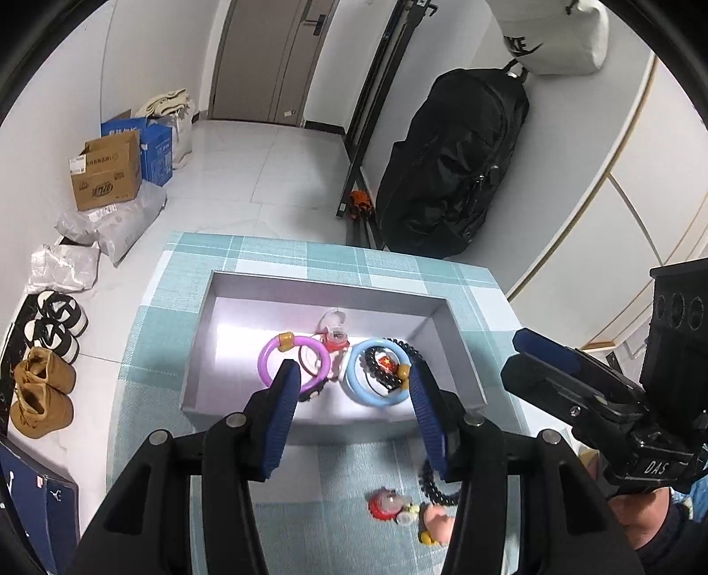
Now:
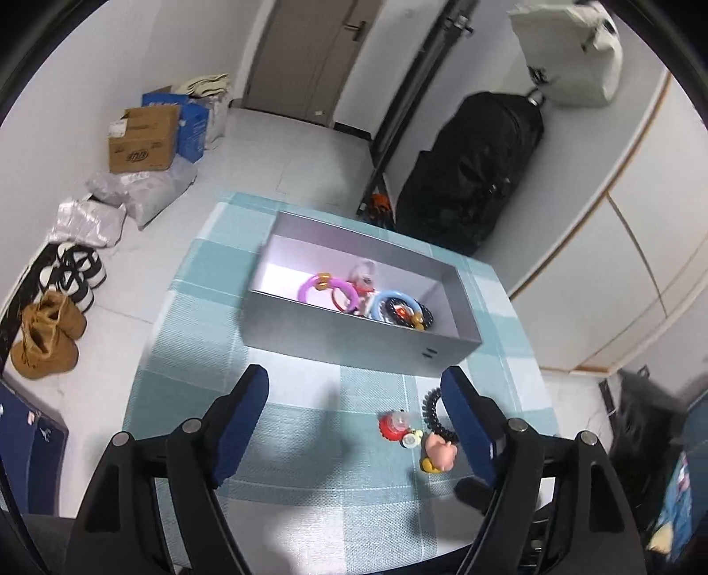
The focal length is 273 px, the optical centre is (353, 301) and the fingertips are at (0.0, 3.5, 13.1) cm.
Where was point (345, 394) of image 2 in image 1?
[326, 478]
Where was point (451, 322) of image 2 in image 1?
[445, 365]
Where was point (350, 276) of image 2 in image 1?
[318, 328]
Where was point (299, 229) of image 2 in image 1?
[246, 288]
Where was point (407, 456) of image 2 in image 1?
[403, 534]
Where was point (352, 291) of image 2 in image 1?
[322, 349]
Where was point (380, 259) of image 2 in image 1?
[351, 306]
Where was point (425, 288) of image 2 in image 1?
[411, 327]
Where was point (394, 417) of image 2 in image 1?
[386, 494]
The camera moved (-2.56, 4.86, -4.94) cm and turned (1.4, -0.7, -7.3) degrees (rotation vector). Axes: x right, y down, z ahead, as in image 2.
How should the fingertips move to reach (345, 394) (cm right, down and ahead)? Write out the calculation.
Match in image 1: (326, 478)
Lens distortion: too large to triangulate
Estimated depth: about 20.1 cm
Right of the camera: about -0.6 cm
Down from the camera: about 7.1 cm
From the fingertips = (right, down, depth) - fingertips = (-0.6, 7.1, 20.1) - (0.0, 3.5, 13.1) = (-0.6, 3.6, 7.0) cm
Between the fingers? no
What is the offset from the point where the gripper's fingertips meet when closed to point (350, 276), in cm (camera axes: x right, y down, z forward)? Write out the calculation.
Match in image 1: (318, 328)
Lens distortion: small
With the camera's turn undone = (318, 328) rotated by (-1.4, 0.7, 7.3) degrees = (318, 330)
Shift in y = 330 - 276 = 54 px
Pixels from centre = 330 - 301 = 29 px
Depth = (focal length * move down - pixels from centre * move ahead) / shift = (273 * 4.86 - 29 * (-4.94)) / 54 = (1326.78 - (-143.26)) / 54 = 1470.04 / 54 = 27.2 cm
Right of the camera = (x - centre x) * depth / focal length = (350 - 353) * 27.2 / 273 = -0.3 cm
Down from the camera = (y - centre y) * depth / focal length = (276 - 301) * 27.2 / 273 = -2.5 cm
From the fingertips = (right, down, depth) - fingertips = (-0.3, -2.5, 27.2) - (0.0, 3.5, 13.1) = (-0.3, -6.0, 14.1) cm
Between the fingers? no
